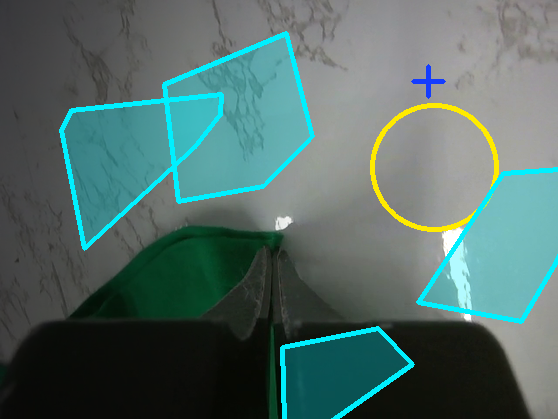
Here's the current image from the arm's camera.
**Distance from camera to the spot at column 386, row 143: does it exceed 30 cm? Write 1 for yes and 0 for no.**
0

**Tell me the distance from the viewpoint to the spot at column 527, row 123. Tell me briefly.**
11.5 cm or so.

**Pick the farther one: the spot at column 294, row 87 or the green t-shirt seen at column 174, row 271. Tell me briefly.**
the green t-shirt seen at column 174, row 271

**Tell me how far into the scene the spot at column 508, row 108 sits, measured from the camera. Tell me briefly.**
About 11.6 cm.

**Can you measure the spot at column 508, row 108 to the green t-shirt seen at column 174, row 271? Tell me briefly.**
approx 15.9 cm

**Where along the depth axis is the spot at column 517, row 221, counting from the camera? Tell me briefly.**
12.2 cm, roughly.

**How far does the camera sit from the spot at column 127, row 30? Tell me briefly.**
I'd estimate 16.5 cm.

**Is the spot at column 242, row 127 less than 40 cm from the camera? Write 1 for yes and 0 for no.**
1

